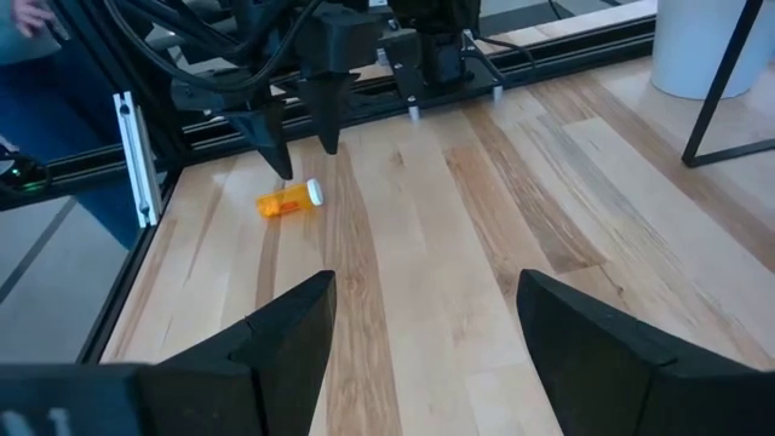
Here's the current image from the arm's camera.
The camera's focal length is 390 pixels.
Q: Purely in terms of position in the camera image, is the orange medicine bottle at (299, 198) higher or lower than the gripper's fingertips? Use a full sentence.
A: The orange medicine bottle at (299, 198) is higher in the camera image.
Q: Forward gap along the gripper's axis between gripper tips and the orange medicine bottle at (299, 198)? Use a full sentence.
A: The remaining forward travel before the fingers are even with the orange medicine bottle at (299, 198) is 28 cm.
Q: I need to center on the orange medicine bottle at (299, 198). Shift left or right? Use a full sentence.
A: The orange medicine bottle at (299, 198) is positioned to the gripper's left.
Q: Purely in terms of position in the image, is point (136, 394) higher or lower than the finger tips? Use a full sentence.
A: Point (136, 394) is lower in the image.
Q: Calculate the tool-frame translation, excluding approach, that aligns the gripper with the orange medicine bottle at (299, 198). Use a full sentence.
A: The in-plane displacement from the gripper axis to the orange medicine bottle at (299, 198) amounts to 11 cm left and 6 cm down.
